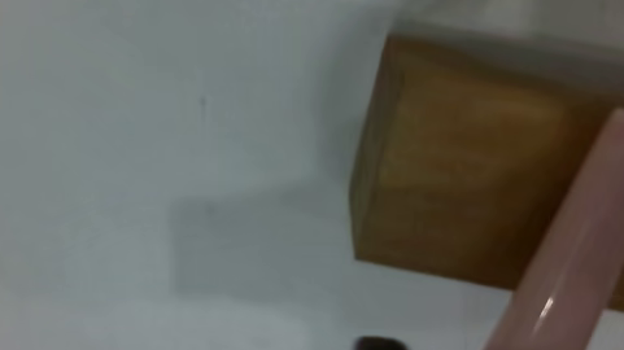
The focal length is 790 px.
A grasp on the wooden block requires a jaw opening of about 3.3 cm.
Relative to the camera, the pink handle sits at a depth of 11.1 cm.
